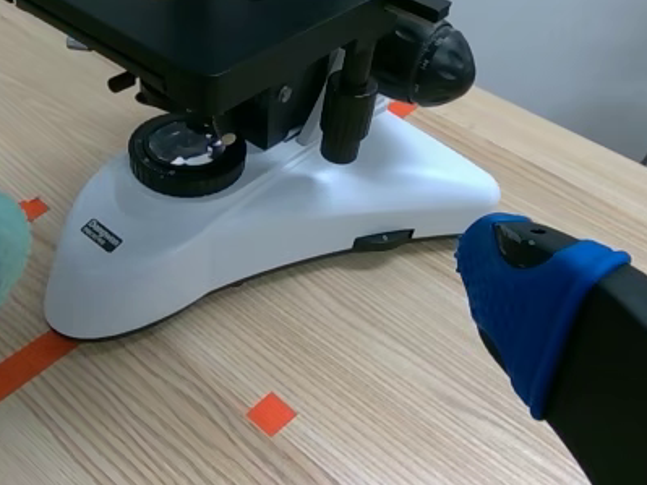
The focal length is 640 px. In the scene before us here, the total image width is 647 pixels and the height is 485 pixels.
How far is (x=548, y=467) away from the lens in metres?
0.334

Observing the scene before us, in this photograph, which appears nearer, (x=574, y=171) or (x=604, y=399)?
(x=604, y=399)

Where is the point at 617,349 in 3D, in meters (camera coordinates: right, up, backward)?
(0.040, -0.014, -0.088)

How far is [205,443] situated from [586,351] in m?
0.254

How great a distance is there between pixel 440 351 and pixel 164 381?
0.158 m

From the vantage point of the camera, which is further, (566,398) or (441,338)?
(441,338)

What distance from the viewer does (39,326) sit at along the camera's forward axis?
346 mm

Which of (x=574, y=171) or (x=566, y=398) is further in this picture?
(x=574, y=171)

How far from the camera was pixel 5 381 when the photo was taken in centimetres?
31.9

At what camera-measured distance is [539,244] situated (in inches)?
4.08

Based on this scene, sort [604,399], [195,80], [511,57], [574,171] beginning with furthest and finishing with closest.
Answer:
[511,57], [574,171], [195,80], [604,399]

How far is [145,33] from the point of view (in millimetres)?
227

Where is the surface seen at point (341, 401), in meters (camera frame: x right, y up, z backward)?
(0.009, -0.085, -0.343)

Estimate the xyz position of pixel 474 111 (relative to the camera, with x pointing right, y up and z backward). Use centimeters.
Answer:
(13.4, 11.8, -57.2)

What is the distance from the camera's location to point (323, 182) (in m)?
0.376

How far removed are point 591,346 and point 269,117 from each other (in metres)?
0.278

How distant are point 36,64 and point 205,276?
30.4cm

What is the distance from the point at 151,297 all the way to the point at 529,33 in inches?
46.52

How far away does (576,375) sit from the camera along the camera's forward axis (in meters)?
0.098

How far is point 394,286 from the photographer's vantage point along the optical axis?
40.7cm

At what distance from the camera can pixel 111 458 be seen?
30.1 centimetres

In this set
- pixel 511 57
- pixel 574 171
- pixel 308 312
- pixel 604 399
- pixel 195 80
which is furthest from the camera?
pixel 511 57

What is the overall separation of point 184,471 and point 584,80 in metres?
1.335
